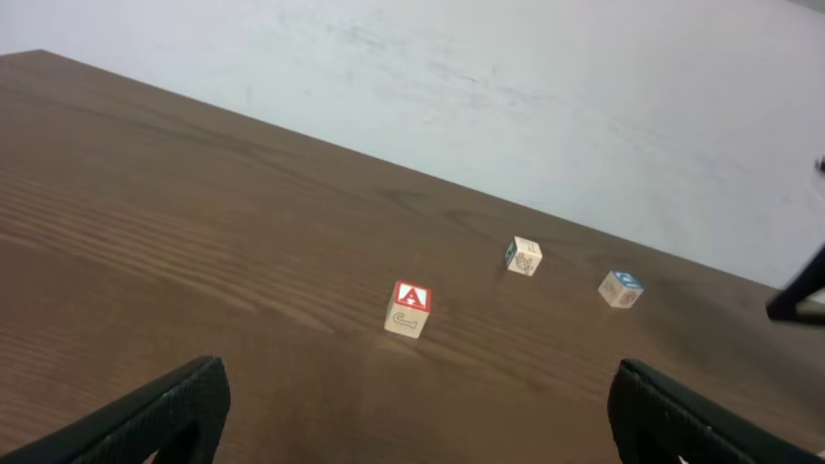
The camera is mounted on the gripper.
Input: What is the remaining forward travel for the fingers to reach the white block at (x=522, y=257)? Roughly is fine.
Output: 33 cm
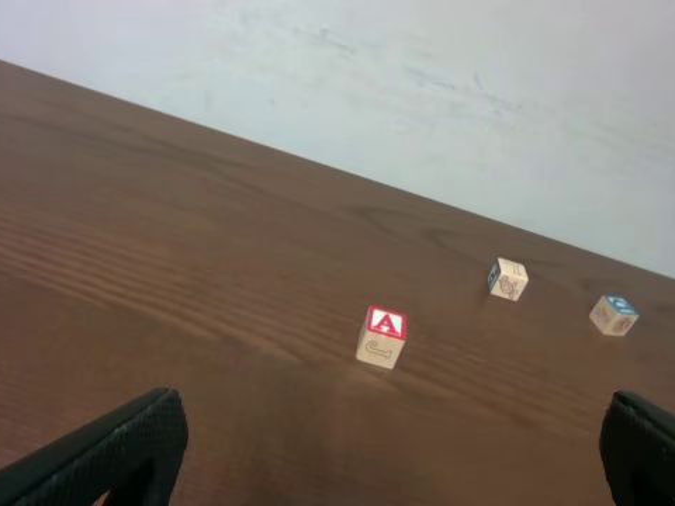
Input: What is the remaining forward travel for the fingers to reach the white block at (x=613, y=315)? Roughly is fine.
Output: 32 cm
